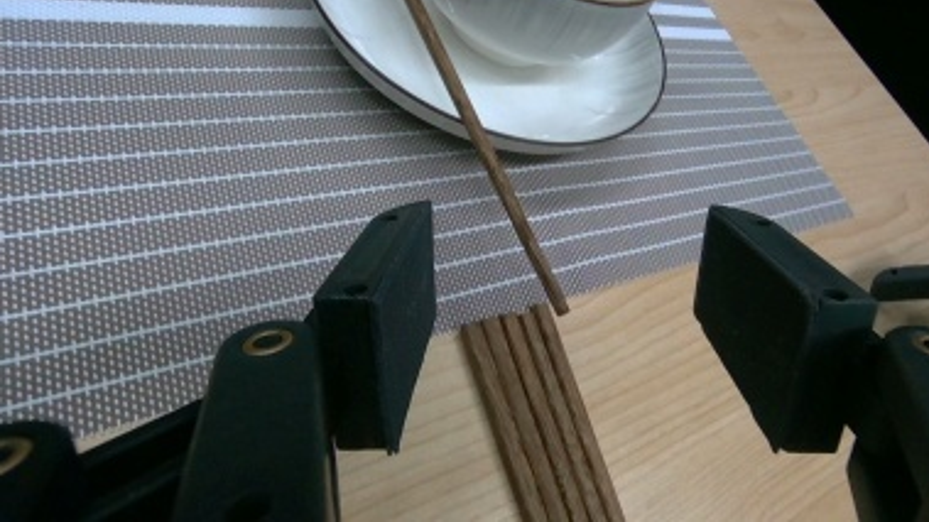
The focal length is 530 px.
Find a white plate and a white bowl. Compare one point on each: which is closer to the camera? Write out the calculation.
White plate: pixel (552, 111), depth: about 26.1 cm
White bowl: pixel (533, 23), depth: about 20.8 cm
Comparison: 20.8 < 26.1
Closer: white bowl
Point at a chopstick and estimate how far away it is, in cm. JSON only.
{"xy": [513, 344], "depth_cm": 19.5}
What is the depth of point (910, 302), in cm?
31.3
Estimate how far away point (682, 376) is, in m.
0.22
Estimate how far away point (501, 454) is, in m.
0.18
